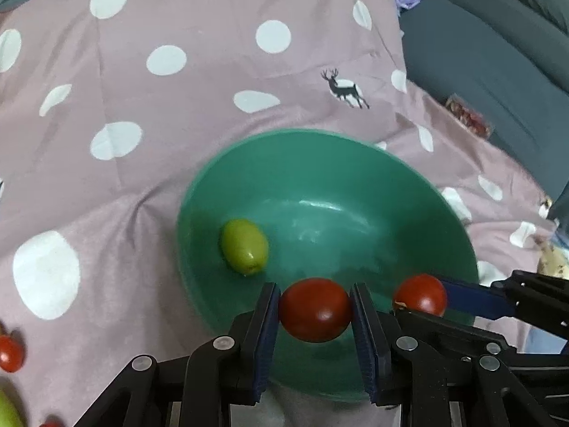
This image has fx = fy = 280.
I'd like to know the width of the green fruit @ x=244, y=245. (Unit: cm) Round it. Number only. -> 4
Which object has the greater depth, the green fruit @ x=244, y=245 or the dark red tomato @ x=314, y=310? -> green fruit
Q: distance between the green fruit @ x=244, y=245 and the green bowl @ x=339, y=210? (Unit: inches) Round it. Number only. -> 4
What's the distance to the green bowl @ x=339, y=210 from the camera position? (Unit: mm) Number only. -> 275
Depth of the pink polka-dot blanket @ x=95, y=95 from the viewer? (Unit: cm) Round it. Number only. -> 28
